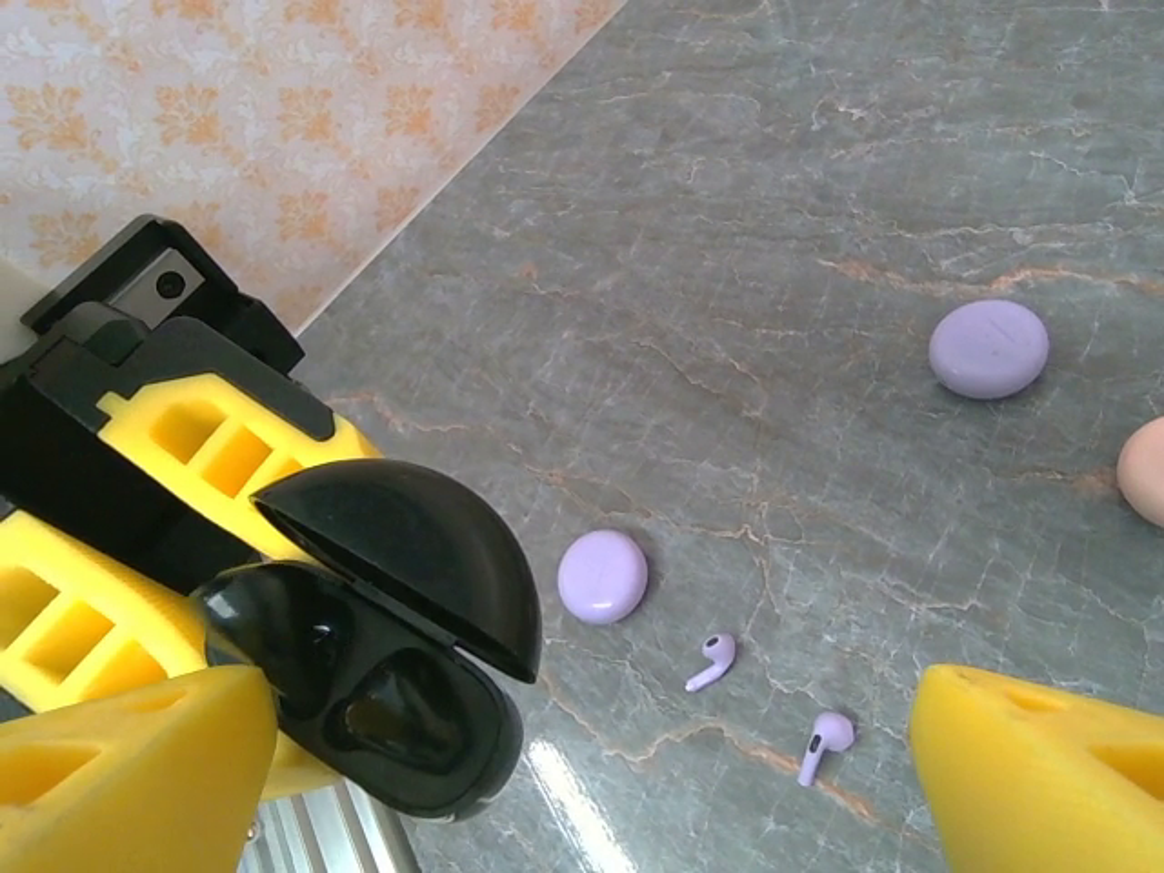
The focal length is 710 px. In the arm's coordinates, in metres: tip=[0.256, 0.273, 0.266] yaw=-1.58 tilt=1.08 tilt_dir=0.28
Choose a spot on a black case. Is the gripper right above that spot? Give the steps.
Black case: pixel (391, 675)
Going straight down, the gripper lands at: (592, 698)
Offset right in the image ≈ -0.023 m
Offset up in the image ≈ 0.002 m
Image right, in the arm's axes = (cos(yaw), sin(yaw)) = (cos(-1.58), sin(-1.58)) = (-0.009, -1.000)
Image up, in the arm's axes = (-sin(yaw), cos(yaw)) = (1.000, -0.009)
Move = offset right * image right + offset up * image up = -0.023 * (-0.009, -1.000) + 0.002 * (1.000, -0.009) = (0.002, 0.023) m
New position = tip + move = (0.256, 0.273) + (0.002, 0.023) = (0.258, 0.296) m
Length of the move = sqrt(0.002^2 + 0.023^2) = 0.023 m
Lined up (within 0.02 m)? 0.023 >= 0.02, so no
